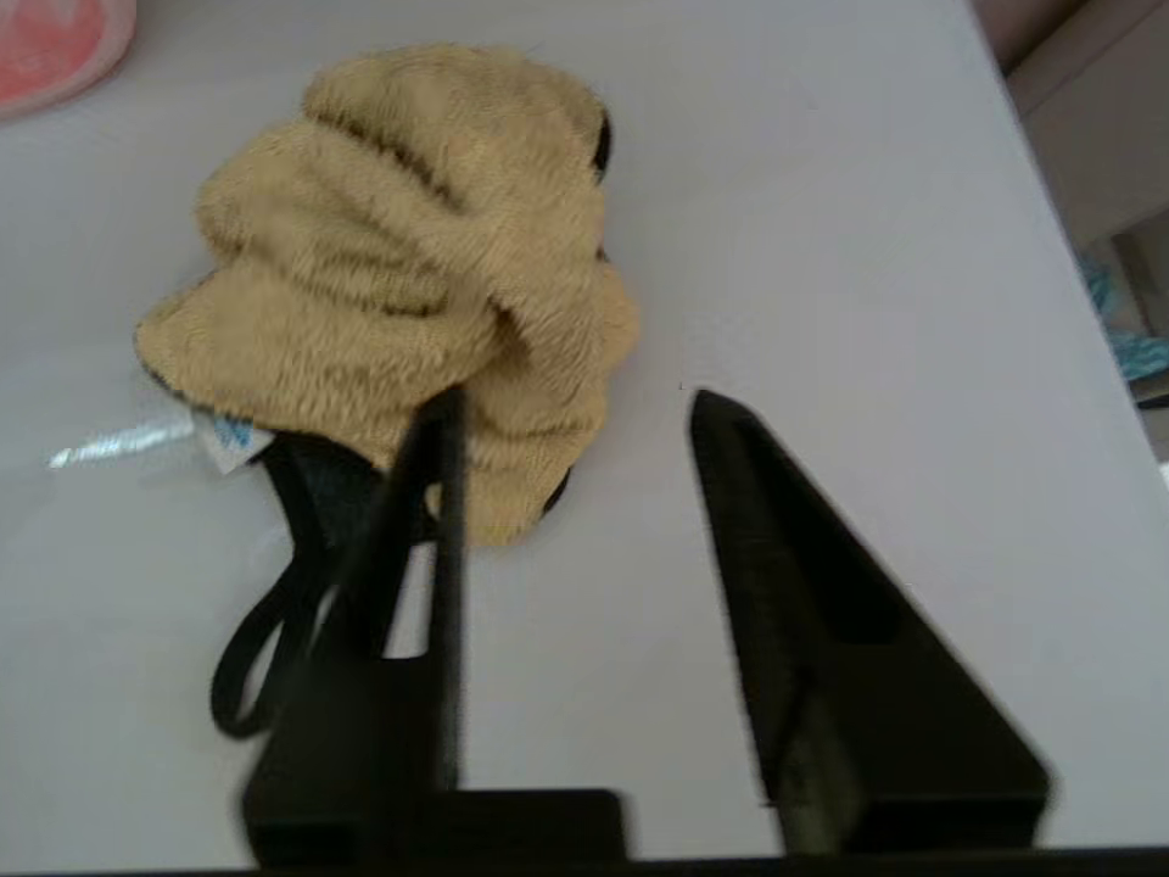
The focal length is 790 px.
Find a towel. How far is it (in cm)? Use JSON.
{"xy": [410, 274], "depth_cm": 16.9}
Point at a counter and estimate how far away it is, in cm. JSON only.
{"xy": [843, 244], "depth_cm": 25.4}
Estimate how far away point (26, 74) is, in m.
0.238
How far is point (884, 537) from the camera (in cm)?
24.0
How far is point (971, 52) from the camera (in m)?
0.269
